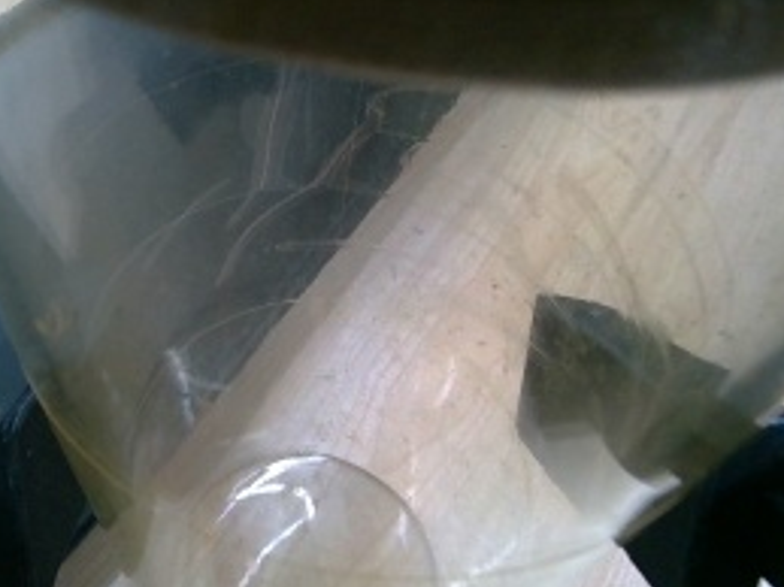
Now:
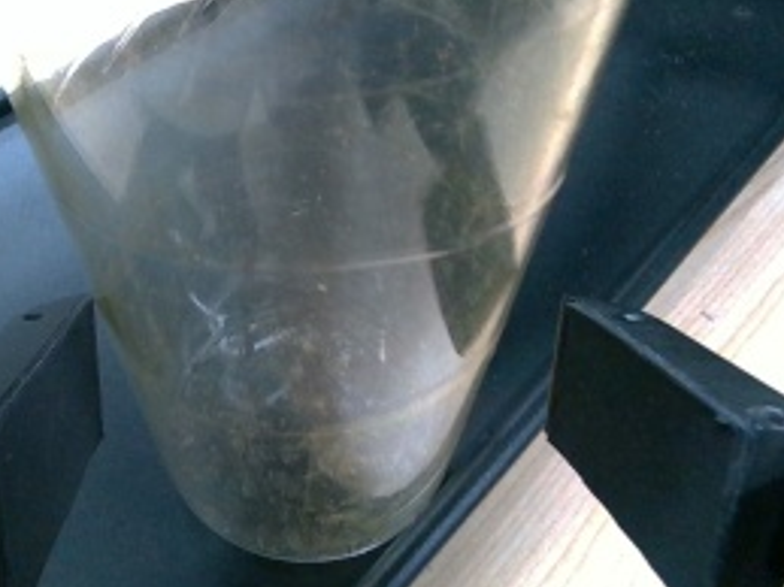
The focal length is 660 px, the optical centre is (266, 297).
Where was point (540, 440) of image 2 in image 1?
[287, 339]
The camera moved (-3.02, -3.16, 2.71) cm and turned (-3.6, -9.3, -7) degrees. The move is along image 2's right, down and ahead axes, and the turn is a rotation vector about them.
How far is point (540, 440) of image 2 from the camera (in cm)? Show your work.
In image 1: (287, 339)
Lens distortion: small
Without the rotation = (287, 339) rotated by (3.6, 9.3, 7) degrees = (392, 307)
Parallax in x = 392 - 540 = -148 px
Pixels from centre = 392 - 266 = 126 px
Depth = (focal length · move right - pixels from centre · move ahead) / parallax = (660 · (-3.02) - 126 · 2.71) / (-148) = (-1993.2 - 341.46) / (-148) = -2334.66 / (-148) = 15.8 cm
